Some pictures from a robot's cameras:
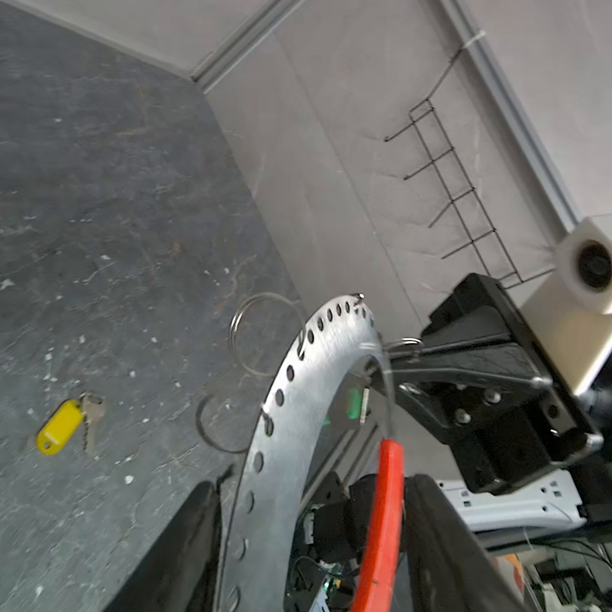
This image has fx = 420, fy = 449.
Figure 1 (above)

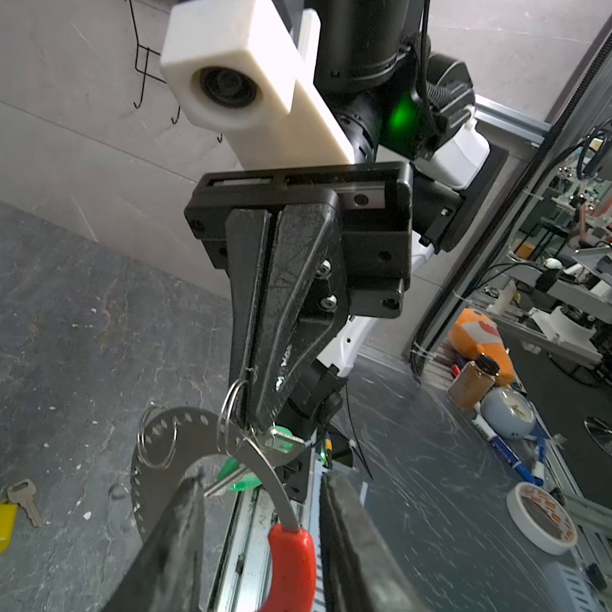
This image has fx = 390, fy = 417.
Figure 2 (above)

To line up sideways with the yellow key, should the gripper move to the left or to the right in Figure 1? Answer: left
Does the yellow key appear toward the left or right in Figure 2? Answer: left
